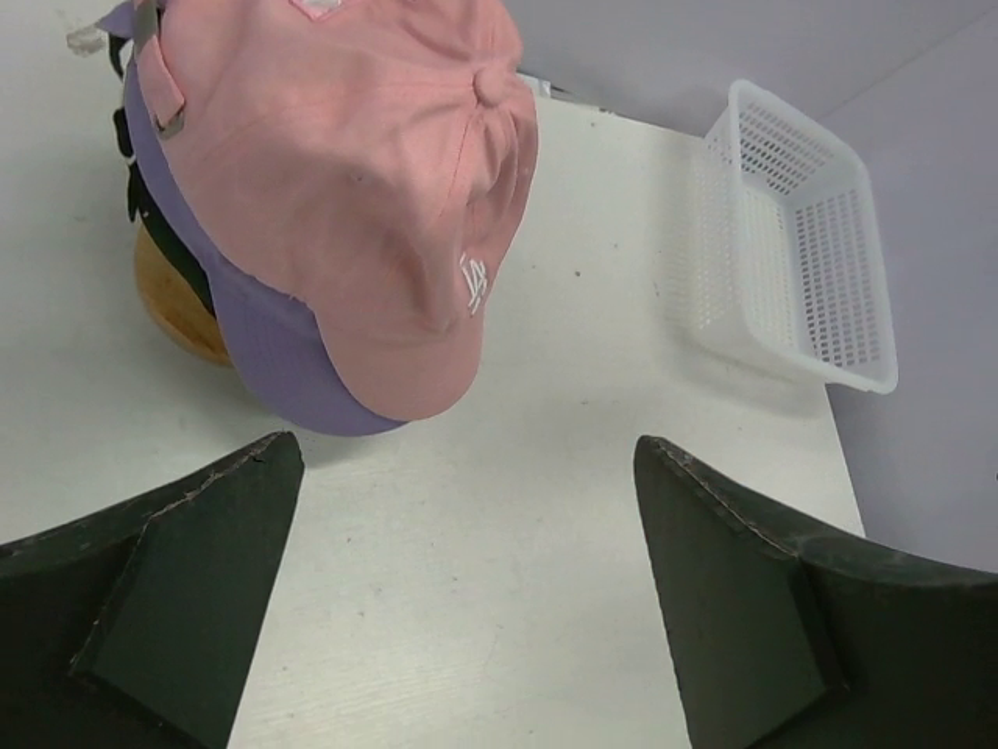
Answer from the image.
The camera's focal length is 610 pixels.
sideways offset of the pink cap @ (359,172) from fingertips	left: 1.7 in
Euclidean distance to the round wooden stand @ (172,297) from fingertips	14.6 in
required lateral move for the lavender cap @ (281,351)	left
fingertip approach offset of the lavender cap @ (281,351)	5.7 in
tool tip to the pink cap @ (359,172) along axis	4.9 in
